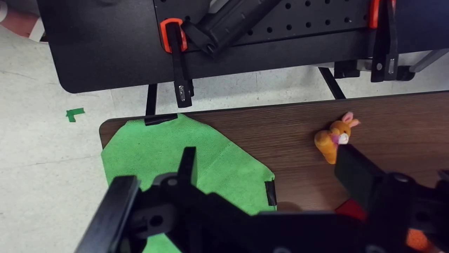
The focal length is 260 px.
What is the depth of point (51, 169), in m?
1.132
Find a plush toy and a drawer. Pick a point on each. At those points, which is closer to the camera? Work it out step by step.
Plush toy: at (326, 144), depth ~ 41.1 cm
Drawer: at (352, 208), depth ~ 46.6 cm
Compare the depths: 41.1 < 46.6
Answer: plush toy
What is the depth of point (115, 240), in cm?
8.0
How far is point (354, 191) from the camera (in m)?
0.140
